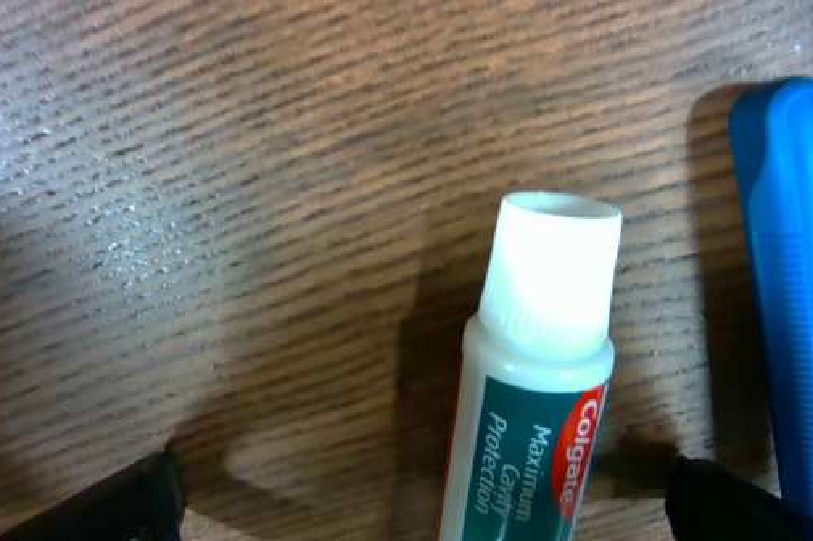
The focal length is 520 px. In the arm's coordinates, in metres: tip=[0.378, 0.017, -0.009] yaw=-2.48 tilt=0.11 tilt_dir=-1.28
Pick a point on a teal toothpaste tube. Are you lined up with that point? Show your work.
Teal toothpaste tube: pixel (536, 364)
Where the gripper would land: (436, 480)
Error right in the image ≈ 0.012 m
Error up in the image ≈ 0.032 m
Image right, in the arm's axes = (cos(yaw), sin(yaw)) = (cos(-2.48), sin(-2.48)) = (-0.789, -0.614)
Image up, in the arm's axes = (-sin(yaw), cos(yaw)) = (0.614, -0.789)
Move = error right * image right + error up * image up = 0.012 * (-0.789, -0.614) + 0.032 * (0.614, -0.789) = (0.010, -0.033) m
Goal = tip + move = (0.378, 0.017) + (0.010, -0.033) = (0.388, -0.016) m
Length of the move = sqrt(0.010^2 + (-0.033)^2) = 0.034 m
Lined up (within 0.02 m)? 0.034 >= 0.02, so no
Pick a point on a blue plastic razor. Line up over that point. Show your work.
Blue plastic razor: pixel (784, 134)
Where the gripper would land: (436, 480)
Error right in the image ≈ 0.045 m
Error up in the image ≈ 0.060 m
Image right, in the arm's axes = (cos(yaw), sin(yaw)) = (cos(-2.48), sin(-2.48)) = (-0.789, -0.614)
Image up, in the arm's axes = (-sin(yaw), cos(yaw)) = (0.614, -0.789)
Move = error right * image right + error up * image up = 0.045 * (-0.789, -0.614) + 0.060 * (0.614, -0.789) = (0.001, -0.075) m
Goal = tip + move = (0.378, 0.017) + (0.001, -0.075) = (0.379, -0.058) m
Length of the move = sqrt(0.001^2 + (-0.075)^2) = 0.075 m
Lined up to begin with (within 0.02 m)? 0.075 >= 0.02, so no
